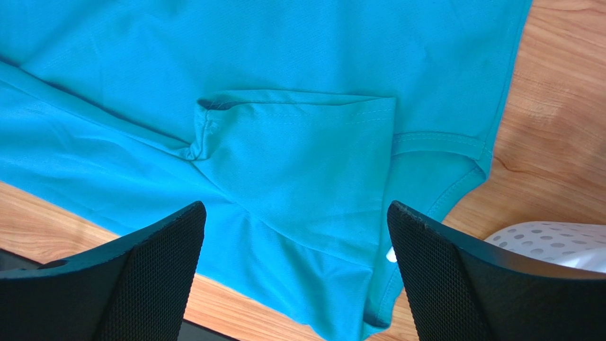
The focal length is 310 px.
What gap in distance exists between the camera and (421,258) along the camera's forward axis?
0.109 metres

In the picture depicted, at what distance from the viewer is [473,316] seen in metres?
0.076

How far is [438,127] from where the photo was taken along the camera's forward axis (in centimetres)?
22.2

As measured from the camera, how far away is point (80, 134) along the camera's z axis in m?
0.257

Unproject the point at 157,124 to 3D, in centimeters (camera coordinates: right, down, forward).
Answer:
(-11.6, -3.7, 24.9)

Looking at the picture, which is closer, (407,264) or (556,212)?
(407,264)

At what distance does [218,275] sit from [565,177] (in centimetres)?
29.2

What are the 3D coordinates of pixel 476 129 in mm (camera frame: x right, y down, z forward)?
(128, -29, 219)

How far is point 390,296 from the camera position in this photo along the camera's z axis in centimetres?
26.5

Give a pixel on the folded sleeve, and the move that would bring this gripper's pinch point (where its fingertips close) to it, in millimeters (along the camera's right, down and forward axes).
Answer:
[306,135], offset (6, -43, 85)

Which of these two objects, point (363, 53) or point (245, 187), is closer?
point (363, 53)

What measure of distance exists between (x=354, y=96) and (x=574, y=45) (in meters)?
0.145

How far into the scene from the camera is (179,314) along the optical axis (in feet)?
0.380

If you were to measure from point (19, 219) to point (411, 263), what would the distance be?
35.8 centimetres

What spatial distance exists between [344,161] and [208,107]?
0.372 feet

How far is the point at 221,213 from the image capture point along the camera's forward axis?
0.263 m

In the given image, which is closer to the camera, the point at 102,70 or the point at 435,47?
the point at 435,47

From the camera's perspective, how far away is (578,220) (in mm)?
230
